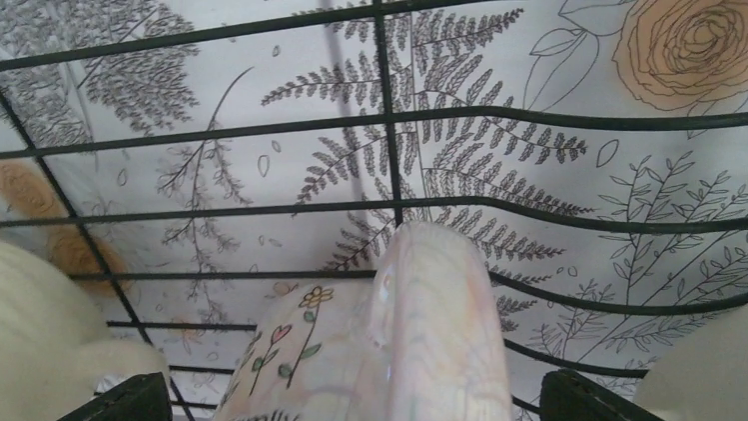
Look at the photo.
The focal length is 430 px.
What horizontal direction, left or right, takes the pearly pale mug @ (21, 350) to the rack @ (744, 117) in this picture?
right
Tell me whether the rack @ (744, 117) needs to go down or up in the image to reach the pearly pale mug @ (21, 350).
down
